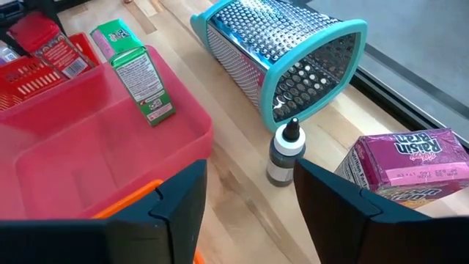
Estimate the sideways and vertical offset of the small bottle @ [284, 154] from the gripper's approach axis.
3.7 centimeters to the right, 4.2 centimeters down.

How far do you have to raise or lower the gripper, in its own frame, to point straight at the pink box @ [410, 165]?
2.5 centimeters down.

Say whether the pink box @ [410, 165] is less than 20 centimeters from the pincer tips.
Yes.

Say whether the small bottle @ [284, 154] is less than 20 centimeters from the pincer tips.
Yes.

